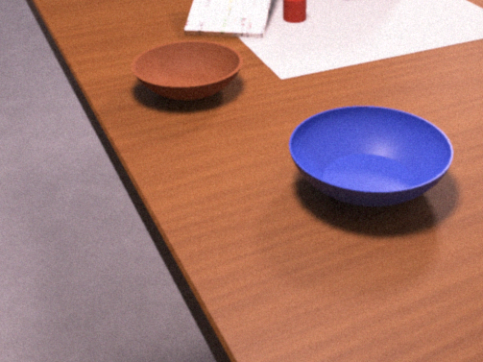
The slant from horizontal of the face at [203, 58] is 49°.
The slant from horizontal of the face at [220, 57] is 54°.
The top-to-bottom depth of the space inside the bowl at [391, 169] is 2.7 cm.
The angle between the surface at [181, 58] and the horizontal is 49°.
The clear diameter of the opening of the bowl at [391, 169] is 10.7 cm.
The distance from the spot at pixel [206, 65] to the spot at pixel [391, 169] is 22.0 cm.
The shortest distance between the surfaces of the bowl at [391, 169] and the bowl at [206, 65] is 10.0 cm.
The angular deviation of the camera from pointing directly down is 55°.
